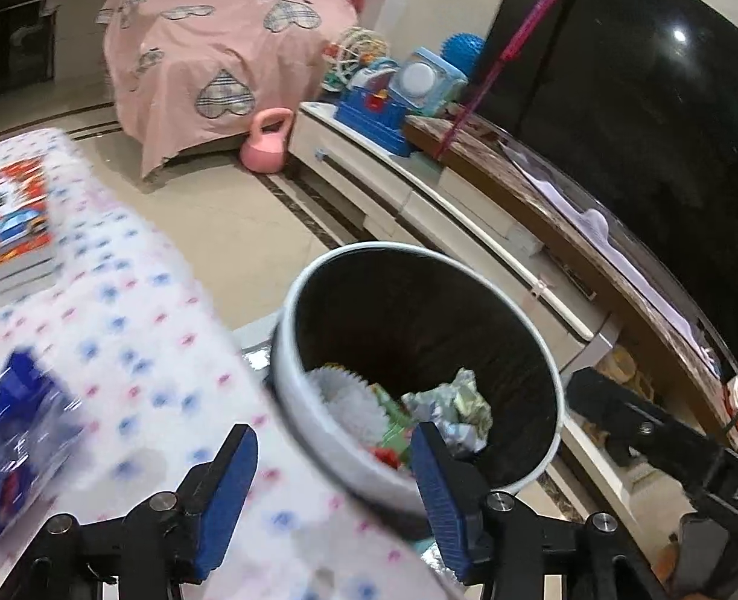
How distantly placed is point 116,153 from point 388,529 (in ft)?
5.423

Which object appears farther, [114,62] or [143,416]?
[114,62]

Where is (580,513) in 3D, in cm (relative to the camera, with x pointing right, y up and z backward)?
(58.3, -53.7, -75.0)

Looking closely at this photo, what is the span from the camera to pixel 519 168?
909mm

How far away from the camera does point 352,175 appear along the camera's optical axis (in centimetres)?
110.4

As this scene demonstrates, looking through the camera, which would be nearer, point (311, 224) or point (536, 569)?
point (536, 569)

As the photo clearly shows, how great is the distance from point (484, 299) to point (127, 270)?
277 millimetres

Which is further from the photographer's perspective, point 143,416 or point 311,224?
point 311,224

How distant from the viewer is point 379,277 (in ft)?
0.973

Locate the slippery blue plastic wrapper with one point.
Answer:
(5,447)

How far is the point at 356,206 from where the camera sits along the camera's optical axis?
1176 mm

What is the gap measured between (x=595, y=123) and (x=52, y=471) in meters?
1.117

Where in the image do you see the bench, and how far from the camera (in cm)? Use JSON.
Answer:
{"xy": [155, 326], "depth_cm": 20.1}

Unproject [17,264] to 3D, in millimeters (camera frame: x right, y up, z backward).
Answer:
(-230, 32, -163)

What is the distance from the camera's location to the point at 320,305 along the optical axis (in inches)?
10.20

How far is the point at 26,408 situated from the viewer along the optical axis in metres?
0.102

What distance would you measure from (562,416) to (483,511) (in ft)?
0.608

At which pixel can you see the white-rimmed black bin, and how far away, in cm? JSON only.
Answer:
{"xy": [288, 326], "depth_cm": 19.8}

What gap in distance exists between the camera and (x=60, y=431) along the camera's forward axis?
0.381 feet

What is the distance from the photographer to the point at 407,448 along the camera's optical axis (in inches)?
10.92
